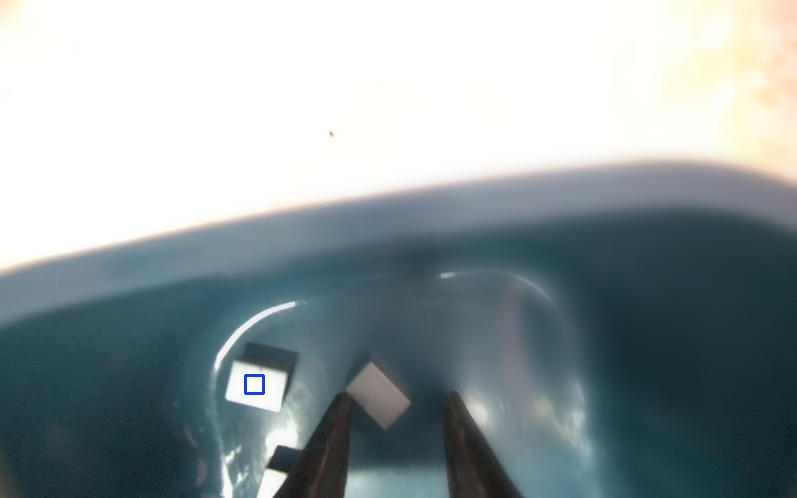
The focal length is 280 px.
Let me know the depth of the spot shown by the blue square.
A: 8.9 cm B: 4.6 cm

A

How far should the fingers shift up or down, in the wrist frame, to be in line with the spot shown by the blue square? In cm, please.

up 1.2 cm

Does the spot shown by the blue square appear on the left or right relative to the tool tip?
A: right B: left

B

